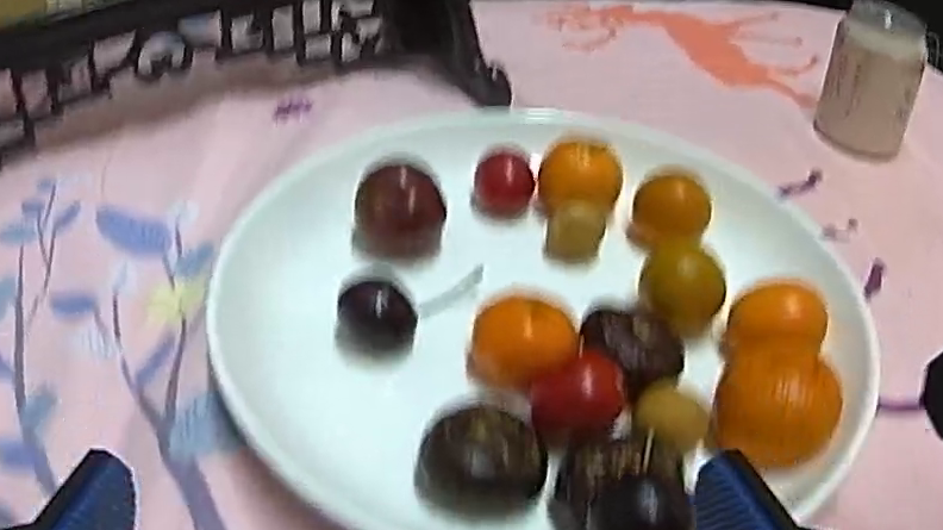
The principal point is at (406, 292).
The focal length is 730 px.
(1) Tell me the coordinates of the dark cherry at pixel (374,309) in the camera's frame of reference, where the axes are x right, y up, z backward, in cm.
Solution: (-1.3, -2.1, -26.5)
